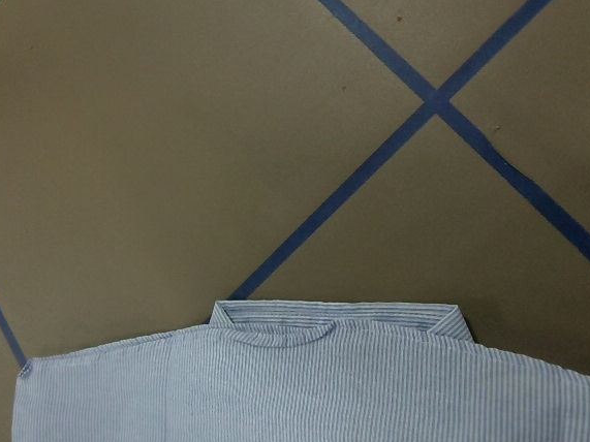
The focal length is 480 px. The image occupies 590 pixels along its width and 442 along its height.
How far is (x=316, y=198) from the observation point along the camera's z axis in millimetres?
316

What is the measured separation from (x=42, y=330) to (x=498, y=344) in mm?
364

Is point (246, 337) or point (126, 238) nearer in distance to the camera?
point (246, 337)

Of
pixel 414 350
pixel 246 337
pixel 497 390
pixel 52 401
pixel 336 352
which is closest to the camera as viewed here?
pixel 497 390

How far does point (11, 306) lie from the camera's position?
436 millimetres

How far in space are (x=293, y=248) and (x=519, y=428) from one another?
165mm

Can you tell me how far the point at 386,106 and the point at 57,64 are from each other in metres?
0.314

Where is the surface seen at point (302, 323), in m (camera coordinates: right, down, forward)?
(0.005, 0.067, 0.312)

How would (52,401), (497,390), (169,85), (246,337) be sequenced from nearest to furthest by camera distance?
(497,390) < (246,337) < (169,85) < (52,401)

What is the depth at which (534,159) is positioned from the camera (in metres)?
0.263

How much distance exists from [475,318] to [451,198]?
70 mm

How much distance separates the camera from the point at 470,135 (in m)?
0.279

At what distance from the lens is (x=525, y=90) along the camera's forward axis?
0.268 metres

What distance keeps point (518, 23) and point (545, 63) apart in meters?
0.029

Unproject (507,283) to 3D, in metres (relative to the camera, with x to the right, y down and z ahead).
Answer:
(0.119, 0.035, 0.265)

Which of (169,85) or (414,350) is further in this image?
(169,85)

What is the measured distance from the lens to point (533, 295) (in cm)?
25.9

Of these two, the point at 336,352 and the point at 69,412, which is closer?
the point at 336,352

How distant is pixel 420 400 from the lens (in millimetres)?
278

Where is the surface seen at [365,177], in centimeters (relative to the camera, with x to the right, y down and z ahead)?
(4.5, -2.8, 30.4)

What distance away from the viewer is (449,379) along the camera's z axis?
27.1 cm

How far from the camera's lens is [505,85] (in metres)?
0.272

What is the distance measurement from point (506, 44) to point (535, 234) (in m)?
0.111
